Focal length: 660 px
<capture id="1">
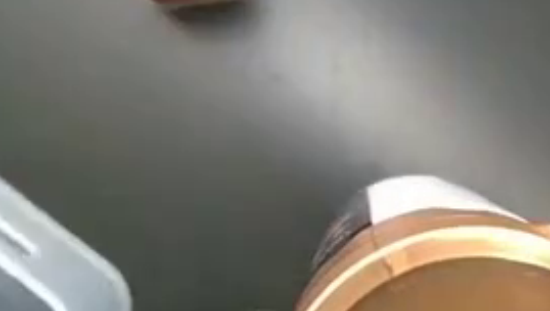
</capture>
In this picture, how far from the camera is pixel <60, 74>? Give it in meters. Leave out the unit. 0.301
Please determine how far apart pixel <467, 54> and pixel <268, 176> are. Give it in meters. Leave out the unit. 0.100
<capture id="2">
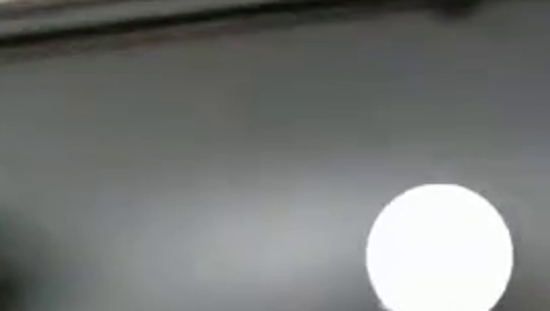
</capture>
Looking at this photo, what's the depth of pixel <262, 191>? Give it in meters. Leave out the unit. 0.321
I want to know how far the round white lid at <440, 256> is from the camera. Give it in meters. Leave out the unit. 0.193
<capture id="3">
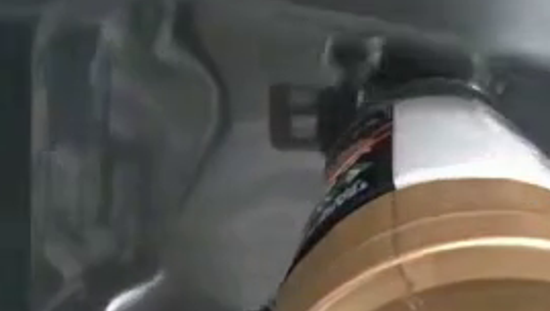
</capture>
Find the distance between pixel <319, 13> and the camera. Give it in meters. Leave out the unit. 0.184
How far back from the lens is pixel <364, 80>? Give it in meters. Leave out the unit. 0.181
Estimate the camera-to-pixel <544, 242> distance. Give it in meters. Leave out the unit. 0.068
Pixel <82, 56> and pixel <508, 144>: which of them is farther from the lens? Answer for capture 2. pixel <82, 56>
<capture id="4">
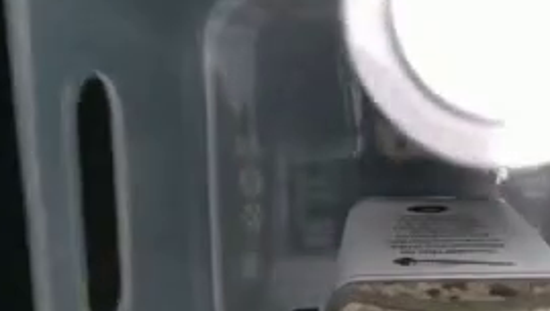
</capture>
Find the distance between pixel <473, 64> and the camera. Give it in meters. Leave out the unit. 0.087
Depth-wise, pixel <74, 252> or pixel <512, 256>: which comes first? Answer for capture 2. pixel <512, 256>
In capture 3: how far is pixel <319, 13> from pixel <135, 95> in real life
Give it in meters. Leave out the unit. 0.054
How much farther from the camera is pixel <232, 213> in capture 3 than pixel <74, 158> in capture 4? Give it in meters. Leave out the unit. 0.048
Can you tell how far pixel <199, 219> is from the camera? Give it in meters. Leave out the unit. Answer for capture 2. 0.326
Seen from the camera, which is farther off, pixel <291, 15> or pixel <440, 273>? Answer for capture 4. pixel <291, 15>
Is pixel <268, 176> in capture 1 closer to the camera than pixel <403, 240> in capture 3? No.
